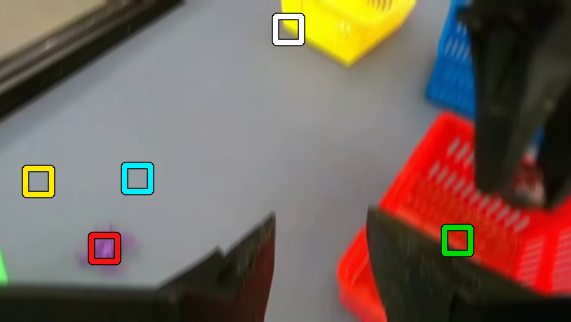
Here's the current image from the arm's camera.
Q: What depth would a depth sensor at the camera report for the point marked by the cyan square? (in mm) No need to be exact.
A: Around 230 millimetres
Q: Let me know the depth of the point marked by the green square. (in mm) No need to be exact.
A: Around 232 millimetres
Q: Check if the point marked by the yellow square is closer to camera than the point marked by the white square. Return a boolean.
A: True
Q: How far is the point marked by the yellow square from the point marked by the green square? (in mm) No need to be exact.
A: Around 296 millimetres
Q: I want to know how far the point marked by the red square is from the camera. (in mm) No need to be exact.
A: Around 194 millimetres
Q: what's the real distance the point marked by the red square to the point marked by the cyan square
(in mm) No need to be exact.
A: Around 55 millimetres
